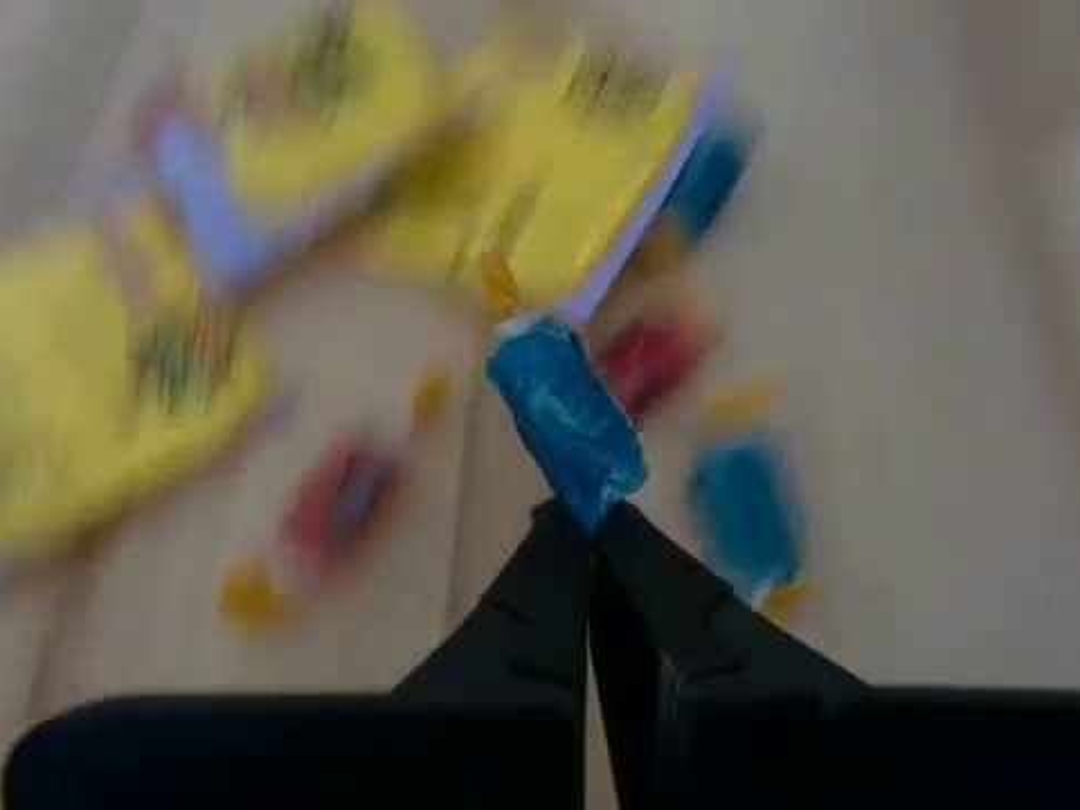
For a product photo, which of the yellow packet seen at [52, 390] or the blue candy seen at [577, 428] would fit in the smaller light tent? Return JSON. Answer: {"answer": "the blue candy"}
To swap the places of the blue candy seen at [577, 428] and the yellow packet seen at [52, 390], which way in the image must the yellow packet seen at [52, 390] move, right or left? Return JSON. Answer: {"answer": "right"}
If your gaze crosses the photo side to side and lands on the blue candy seen at [577, 428] later than the yellow packet seen at [52, 390], which edge is it heading toward, left or right? Return JSON. Answer: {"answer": "right"}
Relative to the blue candy seen at [577, 428], does the yellow packet seen at [52, 390] belong to the foreground or the background of the shot? Return JSON. Answer: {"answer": "the background"}
Moving at the same steady speed straight from the camera, which could the gripper reach first, the blue candy seen at [577, 428] or the yellow packet seen at [52, 390]? Return JSON. Answer: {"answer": "the blue candy"}
If you resized a life-size image of the yellow packet seen at [52, 390] to match the actual dimensions of the blue candy seen at [577, 428], would you be shrinking it? Return JSON. Answer: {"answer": "yes"}
